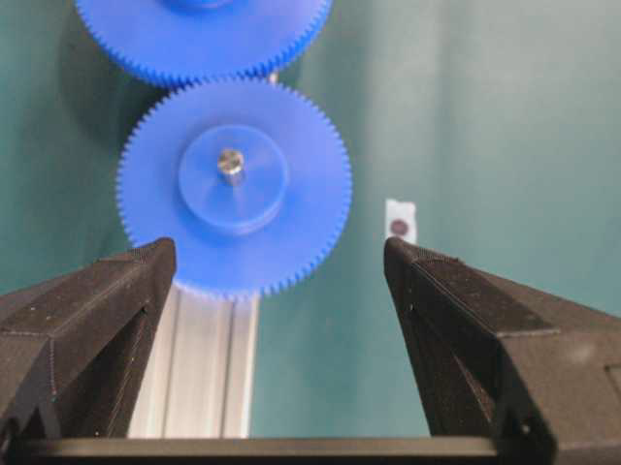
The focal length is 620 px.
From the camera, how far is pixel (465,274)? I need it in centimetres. 12.9 centimetres, roughly.
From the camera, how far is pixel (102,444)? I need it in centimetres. 8.8 centimetres, roughly.
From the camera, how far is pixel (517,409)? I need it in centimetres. 9.5 centimetres, roughly.
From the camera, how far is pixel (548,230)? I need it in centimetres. 36.6 centimetres, roughly.
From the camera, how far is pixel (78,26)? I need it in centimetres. 40.9 centimetres, roughly.
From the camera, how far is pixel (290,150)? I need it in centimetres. 32.2 centimetres, roughly.
